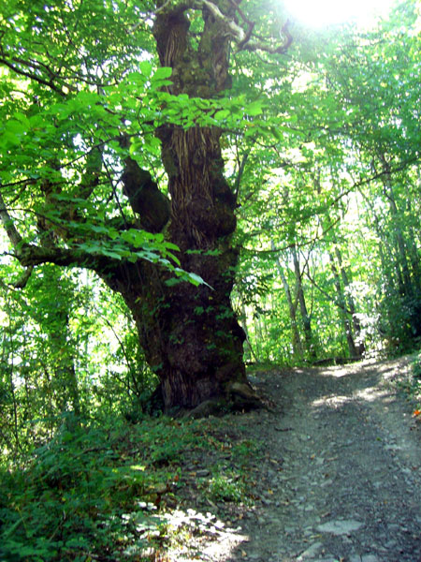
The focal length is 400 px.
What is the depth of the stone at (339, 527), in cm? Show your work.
Edge pixels: (316, 528), (362, 525)
True size ≈ 36.1 cm
Apparent size = √((362 − 316)² + (528 − 525)²) = 46 px
Depth = focal length × true size ÷ apparent size = 400 × 36.1 ÷ 46 = 313.9 cm
